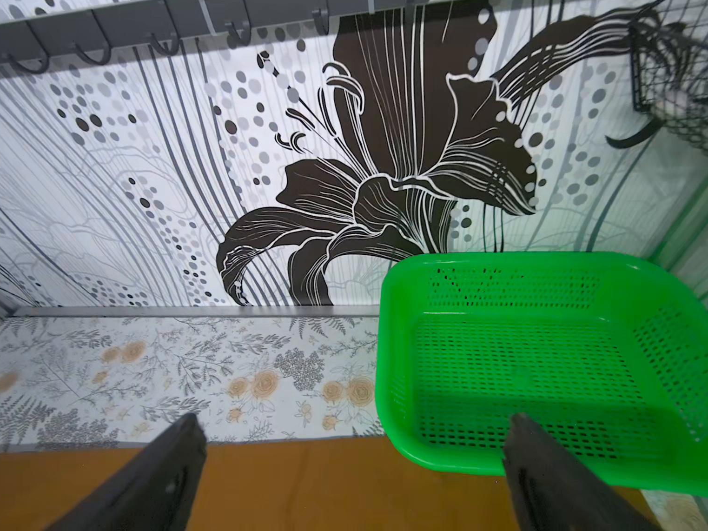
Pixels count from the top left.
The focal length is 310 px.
Prompt: how about the cloth at [322, 485], up or down from the gripper's centerline in the gripper cam? Use a full sentence.
Response: For the jaws to point directly at the cloth at [322, 485], the camera frame direction is down.

Prompt: What about the green basket at [388, 349], within 13 centimeters of the jaw tips? Yes or no?
Response: No

Prompt: Looking down from my wrist, is the cloth at [322, 485] off to my left? Yes or no?
Response: Yes

Prompt: How far from the camera would you say the cloth at [322, 485] is? Tell me briefly.
Response: The scene depth at the cloth at [322, 485] is 37.7 centimeters.

